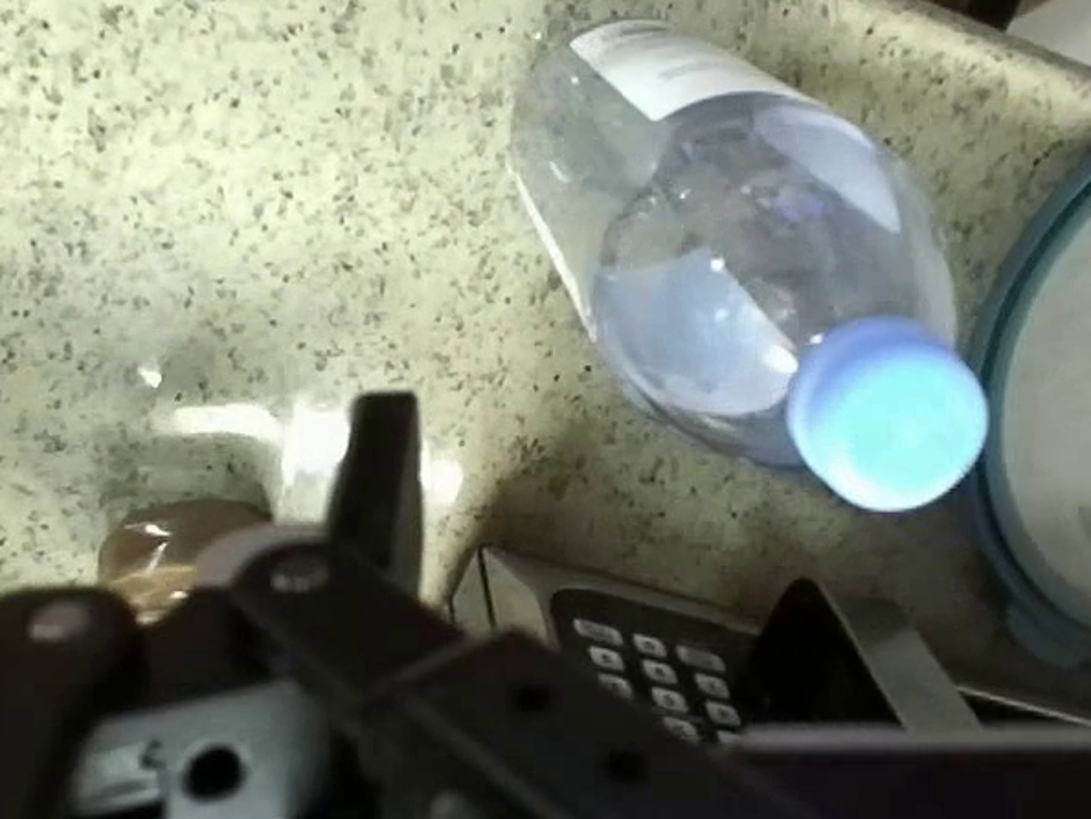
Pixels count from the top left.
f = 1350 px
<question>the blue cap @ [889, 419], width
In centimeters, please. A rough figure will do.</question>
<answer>About 3cm</answer>
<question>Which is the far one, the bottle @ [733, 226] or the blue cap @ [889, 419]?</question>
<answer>The bottle</answer>
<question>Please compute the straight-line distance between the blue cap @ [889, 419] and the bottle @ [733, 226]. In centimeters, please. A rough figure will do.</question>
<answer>About 6cm</answer>
